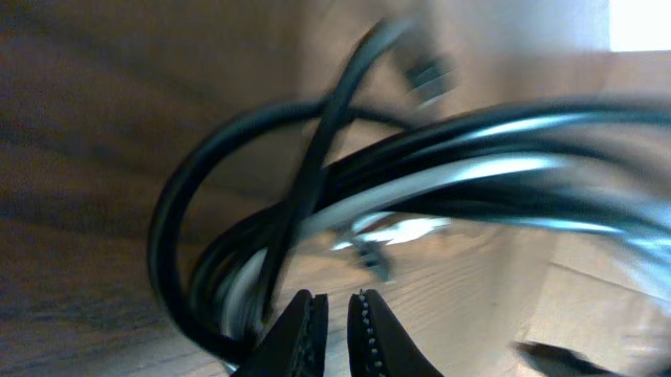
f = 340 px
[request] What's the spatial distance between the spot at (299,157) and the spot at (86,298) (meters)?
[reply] 0.061 meters
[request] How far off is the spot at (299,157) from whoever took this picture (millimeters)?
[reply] 102 millimeters
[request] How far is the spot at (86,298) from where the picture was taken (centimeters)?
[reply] 6.7 centimeters
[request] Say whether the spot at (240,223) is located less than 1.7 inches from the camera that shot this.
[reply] No
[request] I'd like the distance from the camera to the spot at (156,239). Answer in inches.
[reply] 2.9 inches
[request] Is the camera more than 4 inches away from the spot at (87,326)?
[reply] No
